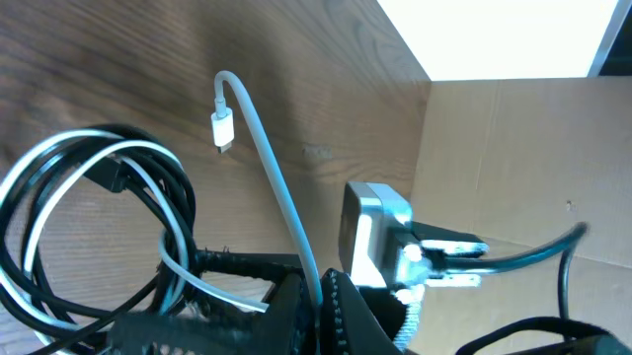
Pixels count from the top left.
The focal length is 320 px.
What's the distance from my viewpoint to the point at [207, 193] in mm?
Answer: 346 mm
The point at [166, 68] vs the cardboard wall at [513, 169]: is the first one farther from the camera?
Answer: no
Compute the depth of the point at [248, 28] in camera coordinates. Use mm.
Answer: 356 mm
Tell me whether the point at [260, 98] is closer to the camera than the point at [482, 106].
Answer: yes
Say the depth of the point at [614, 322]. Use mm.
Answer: 674 mm
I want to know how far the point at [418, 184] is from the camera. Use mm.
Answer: 921 mm
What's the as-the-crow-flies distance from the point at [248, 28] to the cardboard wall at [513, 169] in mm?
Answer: 733 mm
